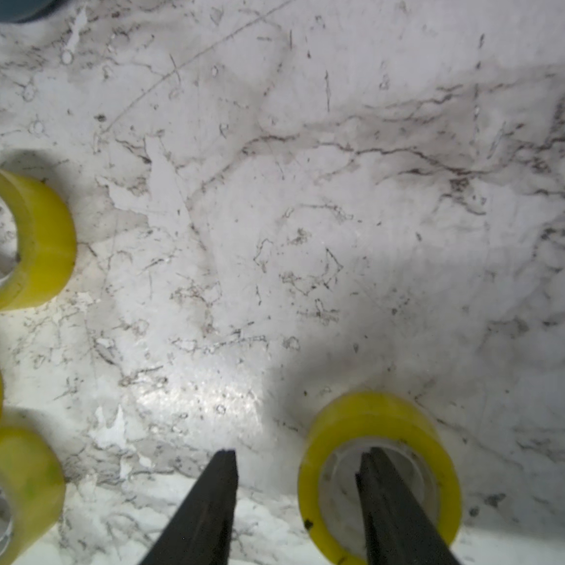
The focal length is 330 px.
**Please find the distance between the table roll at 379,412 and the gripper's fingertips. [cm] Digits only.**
2.8

